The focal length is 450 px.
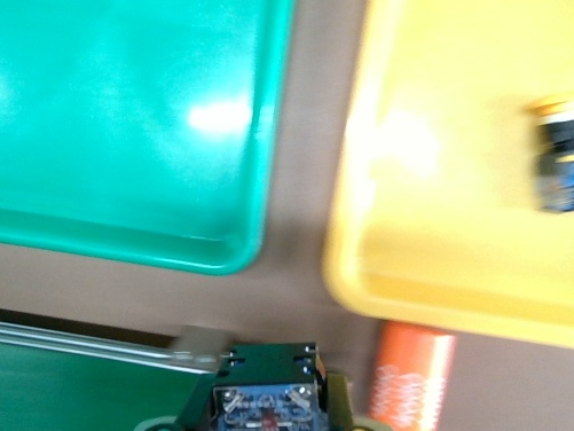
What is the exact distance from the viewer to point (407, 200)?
12.73 inches

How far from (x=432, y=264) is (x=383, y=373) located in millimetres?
89

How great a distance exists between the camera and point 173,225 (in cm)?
33.2

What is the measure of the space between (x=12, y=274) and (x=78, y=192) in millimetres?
84

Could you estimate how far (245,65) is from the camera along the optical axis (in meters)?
0.318

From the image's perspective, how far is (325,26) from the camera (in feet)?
1.030

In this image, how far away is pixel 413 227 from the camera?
0.326 meters

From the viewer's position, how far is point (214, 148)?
325 millimetres

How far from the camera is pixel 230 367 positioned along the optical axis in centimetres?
14.7

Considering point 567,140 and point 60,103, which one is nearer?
point 567,140

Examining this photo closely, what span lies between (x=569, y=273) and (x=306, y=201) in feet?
0.679

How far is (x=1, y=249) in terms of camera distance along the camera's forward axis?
0.340 m

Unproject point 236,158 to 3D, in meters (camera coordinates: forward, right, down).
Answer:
(0.325, -0.036, -0.040)

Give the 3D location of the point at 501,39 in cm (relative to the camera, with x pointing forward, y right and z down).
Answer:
(31.0, 15.0, -12.3)

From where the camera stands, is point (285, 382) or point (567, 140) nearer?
point (285, 382)

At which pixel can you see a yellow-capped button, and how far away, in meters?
[571,164], 0.284 meters

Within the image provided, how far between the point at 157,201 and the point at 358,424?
0.252 m
